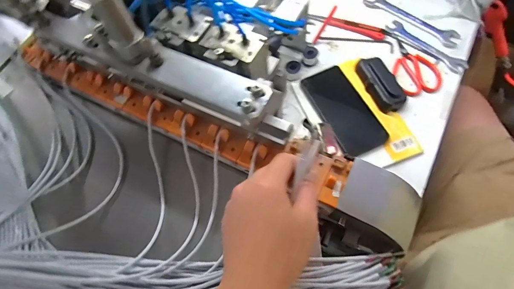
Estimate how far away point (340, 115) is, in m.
0.519
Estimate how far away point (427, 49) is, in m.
0.572
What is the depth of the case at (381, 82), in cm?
53.1
